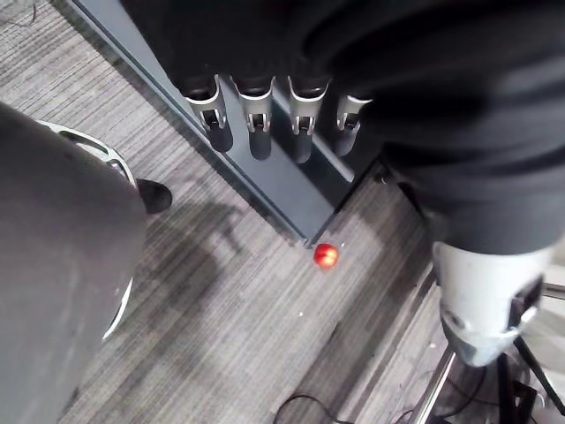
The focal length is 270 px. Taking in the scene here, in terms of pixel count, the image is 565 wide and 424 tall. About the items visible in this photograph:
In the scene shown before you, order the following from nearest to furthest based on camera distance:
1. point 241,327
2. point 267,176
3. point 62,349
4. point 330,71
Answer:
point 330,71 < point 62,349 < point 267,176 < point 241,327

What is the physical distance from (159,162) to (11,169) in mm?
539

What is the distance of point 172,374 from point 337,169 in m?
0.581

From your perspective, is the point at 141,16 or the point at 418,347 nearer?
the point at 141,16

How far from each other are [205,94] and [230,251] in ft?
1.855

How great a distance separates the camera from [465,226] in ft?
0.257

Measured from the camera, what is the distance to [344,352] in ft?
2.523

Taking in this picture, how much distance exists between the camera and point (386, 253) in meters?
0.834

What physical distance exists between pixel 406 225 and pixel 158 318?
2.443ft

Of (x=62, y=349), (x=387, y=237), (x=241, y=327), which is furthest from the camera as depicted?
(x=387, y=237)

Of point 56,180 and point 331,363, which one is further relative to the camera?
point 331,363

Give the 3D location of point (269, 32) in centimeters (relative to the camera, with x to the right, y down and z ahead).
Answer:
(-0.5, -4.6, 6.6)

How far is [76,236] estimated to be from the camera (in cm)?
12.5

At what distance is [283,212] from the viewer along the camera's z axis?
542 mm

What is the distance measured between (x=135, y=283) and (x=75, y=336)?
50.0cm

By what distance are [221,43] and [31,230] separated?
102 mm

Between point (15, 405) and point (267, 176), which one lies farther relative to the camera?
point (267, 176)

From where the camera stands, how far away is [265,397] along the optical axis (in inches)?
26.69

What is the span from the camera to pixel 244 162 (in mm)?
502

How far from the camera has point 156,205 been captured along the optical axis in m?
0.561

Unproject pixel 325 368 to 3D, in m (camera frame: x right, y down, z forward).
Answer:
(0.094, 0.410, 0.745)

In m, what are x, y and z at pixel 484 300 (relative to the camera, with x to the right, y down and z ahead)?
(0.071, 0.030, 0.100)

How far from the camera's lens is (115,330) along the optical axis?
0.557 meters
